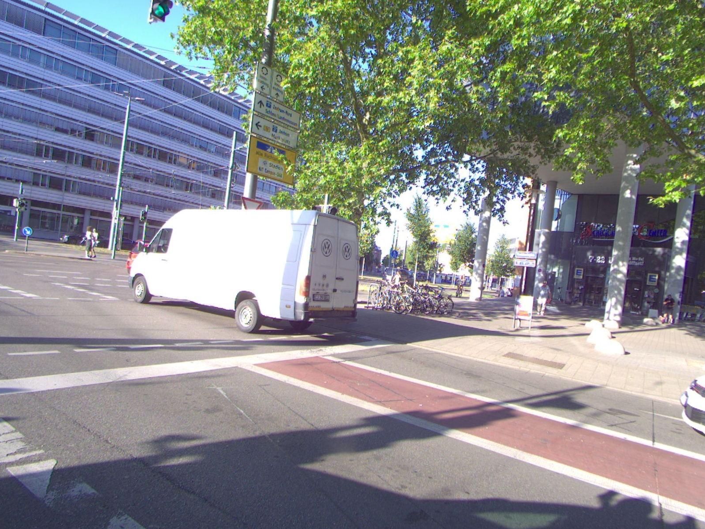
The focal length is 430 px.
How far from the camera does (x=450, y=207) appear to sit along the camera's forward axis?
58.0 ft

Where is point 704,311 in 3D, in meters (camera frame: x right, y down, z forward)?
(24.86, 3.17, 29.11)

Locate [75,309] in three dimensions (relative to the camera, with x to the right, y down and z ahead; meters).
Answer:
(-5.80, 0.92, 9.50)

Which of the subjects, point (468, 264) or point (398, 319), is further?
point (468, 264)

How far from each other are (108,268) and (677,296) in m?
32.7

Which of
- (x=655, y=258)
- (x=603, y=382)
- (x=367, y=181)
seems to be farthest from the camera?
(x=655, y=258)

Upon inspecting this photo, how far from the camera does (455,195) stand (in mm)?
17597

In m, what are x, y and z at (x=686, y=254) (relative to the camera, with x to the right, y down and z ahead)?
(20.90, -0.65, 25.97)

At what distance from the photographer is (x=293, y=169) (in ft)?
52.8

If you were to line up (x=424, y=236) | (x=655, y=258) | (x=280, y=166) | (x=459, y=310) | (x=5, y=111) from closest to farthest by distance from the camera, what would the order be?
(x=280, y=166)
(x=459, y=310)
(x=655, y=258)
(x=424, y=236)
(x=5, y=111)

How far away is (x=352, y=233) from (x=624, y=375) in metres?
6.38

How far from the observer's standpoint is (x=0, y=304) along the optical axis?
9.00 m

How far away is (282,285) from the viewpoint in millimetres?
8779

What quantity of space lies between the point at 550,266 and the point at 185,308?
117 feet

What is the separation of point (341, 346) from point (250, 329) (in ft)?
6.34

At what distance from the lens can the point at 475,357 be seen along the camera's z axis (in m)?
9.36

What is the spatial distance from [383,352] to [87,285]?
1056 centimetres

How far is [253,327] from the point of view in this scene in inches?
363

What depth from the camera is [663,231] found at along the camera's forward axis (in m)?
29.7

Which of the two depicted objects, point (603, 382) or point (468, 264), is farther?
point (468, 264)

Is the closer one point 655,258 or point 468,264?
point 655,258

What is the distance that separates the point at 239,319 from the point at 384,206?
261 inches

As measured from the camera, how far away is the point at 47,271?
17.3 metres
